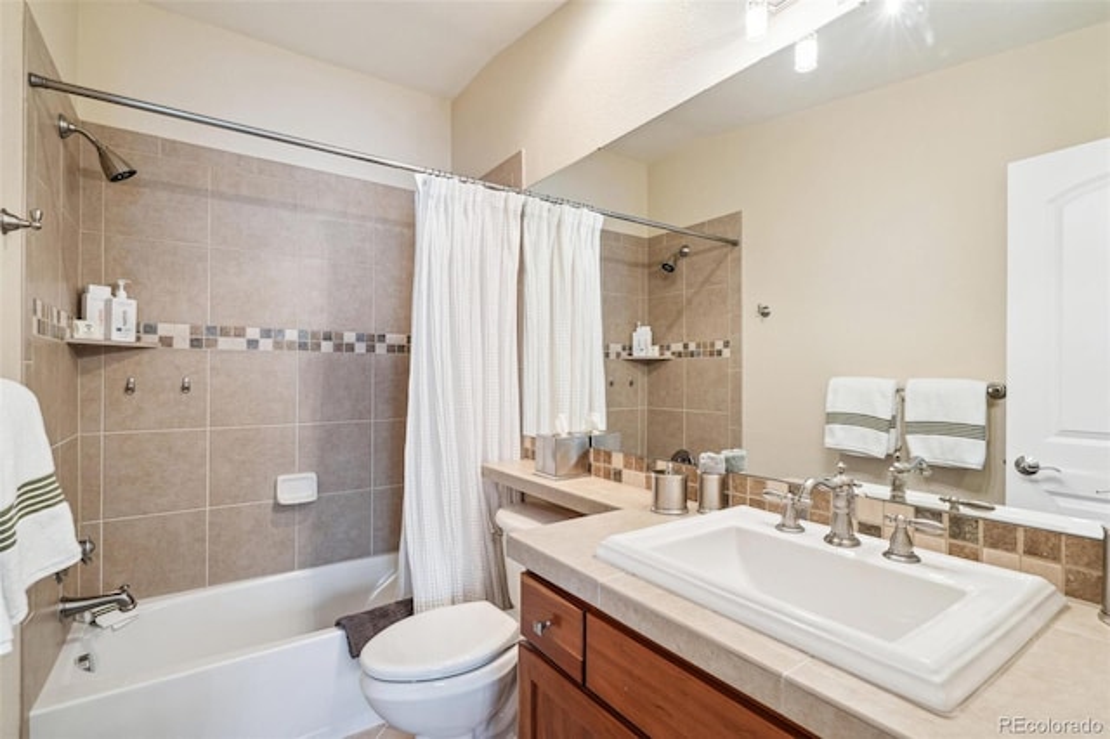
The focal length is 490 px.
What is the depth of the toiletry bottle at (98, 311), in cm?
182.7
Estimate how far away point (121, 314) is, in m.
1.86
